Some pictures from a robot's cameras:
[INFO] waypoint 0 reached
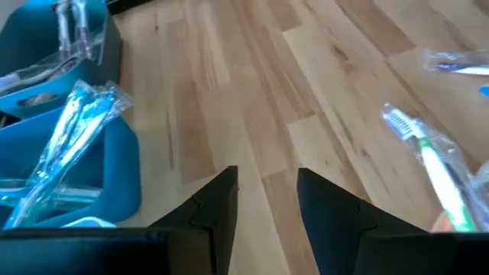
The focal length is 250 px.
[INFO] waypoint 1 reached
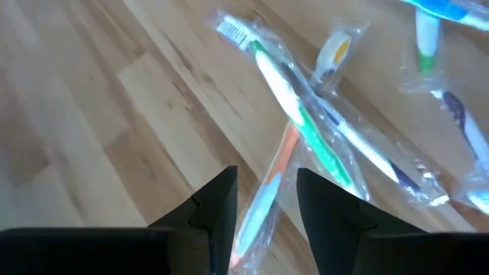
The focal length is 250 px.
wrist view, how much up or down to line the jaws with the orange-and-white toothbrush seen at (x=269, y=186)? down by 3.6 centimetres
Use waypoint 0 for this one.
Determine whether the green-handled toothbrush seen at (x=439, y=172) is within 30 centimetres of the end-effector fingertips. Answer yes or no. yes
